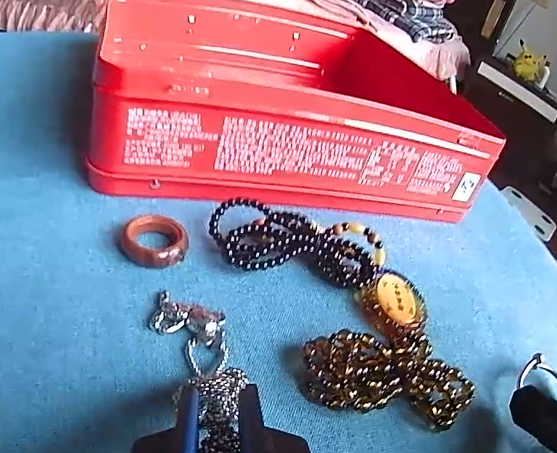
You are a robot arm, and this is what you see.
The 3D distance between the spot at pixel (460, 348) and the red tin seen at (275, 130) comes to 5.4 inches.
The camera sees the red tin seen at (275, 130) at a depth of 8.3 inches.
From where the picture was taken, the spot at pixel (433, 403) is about 6.2 inches away.
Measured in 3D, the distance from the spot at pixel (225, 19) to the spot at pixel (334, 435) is 14.2 inches.
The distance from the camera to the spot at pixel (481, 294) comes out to 9.4 inches.
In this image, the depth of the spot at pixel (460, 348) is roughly 7.8 inches.
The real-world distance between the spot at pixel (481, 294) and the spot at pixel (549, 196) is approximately 86.1 inches.
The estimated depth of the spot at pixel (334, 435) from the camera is 5.6 inches.
